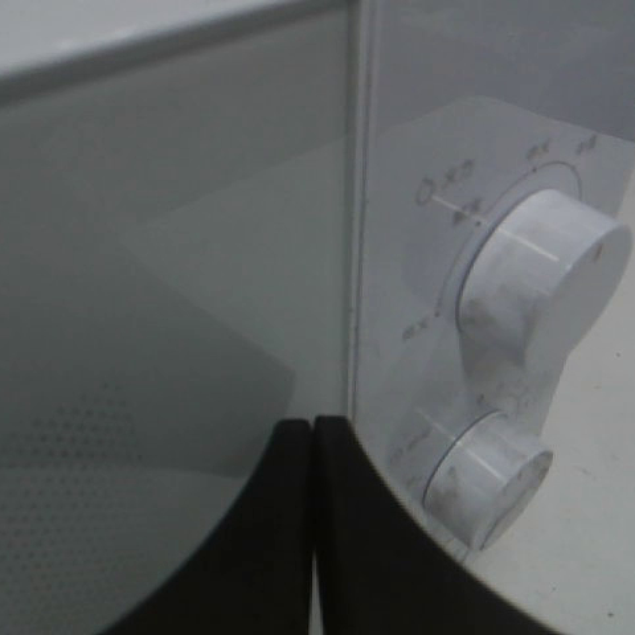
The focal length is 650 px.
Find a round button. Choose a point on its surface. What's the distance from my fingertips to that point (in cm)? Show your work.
Where the fingertips would meet: at (302, 460), depth ≈ 12.1 cm
Round button: at (545, 274), depth ≈ 13.7 cm
Ahead = object depth - fingertip depth = 13.7 - 12.1 = 1.6 cm
Right of the fingertips ≈ 5.1 cm
Down from the fingertips ≈ -3.5 cm
Distance = √(ahead² + right² + down²) = √(1.6² + 5.1² + (-3.5)²) = 6.4 cm
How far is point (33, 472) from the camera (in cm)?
9.4
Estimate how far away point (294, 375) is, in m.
0.123
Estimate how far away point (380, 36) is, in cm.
9.4
